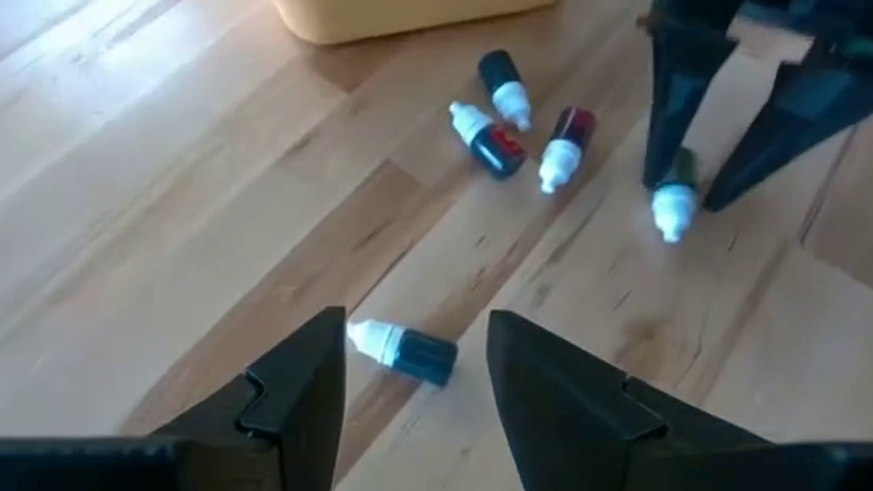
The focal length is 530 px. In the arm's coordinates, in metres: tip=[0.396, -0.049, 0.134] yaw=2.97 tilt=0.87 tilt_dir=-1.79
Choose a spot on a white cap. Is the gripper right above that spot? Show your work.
White cap: at (373, 339)
Where the gripper would land: (387, 439)
Error right in the image ≈ -0.006 m
Error up in the image ≈ 0.037 m
Image right, in the arm's axes = (cos(yaw), sin(yaw)) = (cos(2.97), sin(2.97)) = (-0.985, 0.171)
Image up, in the arm's axes = (-sin(yaw), cos(yaw)) = (-0.171, -0.985)
Move = error right × image right + error up × image up = -0.006 × (-0.985, 0.171) + 0.037 × (-0.171, -0.985) = (0.000, -0.037) m
New position = tip + move = (0.396, -0.049) + (0.000, -0.037) = (0.396, -0.086) m
Length of the move = √(0.000² + (-0.037)²) = 0.037 m
Lined up (within 0.02 m)? 0.037 ≥ 0.02, so no
